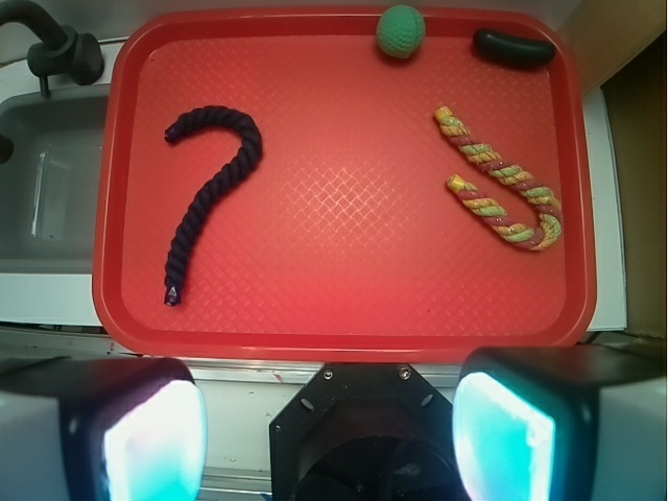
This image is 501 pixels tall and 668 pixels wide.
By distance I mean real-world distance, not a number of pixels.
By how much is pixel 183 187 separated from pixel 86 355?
17.6 centimetres

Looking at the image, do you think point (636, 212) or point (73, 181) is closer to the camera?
point (636, 212)

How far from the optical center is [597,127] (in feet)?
0.97

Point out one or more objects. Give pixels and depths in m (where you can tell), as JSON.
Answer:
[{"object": "blue rope", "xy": [206, 192]}, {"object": "green ball", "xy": [402, 29], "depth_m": 0.272}, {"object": "braided rope", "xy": [508, 174]}]

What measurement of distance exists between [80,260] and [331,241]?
23.0 centimetres

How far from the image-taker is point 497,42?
0.931 feet

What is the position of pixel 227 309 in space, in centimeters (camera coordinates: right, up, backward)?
(-7.6, -4.5, -28.8)

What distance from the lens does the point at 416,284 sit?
28.5 centimetres

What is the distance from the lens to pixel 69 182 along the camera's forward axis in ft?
1.03

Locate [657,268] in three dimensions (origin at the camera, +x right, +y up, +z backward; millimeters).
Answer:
(277, -11, -252)

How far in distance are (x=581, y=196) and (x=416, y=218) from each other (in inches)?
5.53

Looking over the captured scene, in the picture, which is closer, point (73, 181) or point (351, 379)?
point (351, 379)

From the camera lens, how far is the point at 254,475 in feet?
0.93

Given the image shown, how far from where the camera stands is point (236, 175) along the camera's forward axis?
28.5cm

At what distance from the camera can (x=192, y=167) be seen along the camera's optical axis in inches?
11.72

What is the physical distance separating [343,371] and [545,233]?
0.20 metres

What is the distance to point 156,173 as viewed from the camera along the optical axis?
11.78 inches
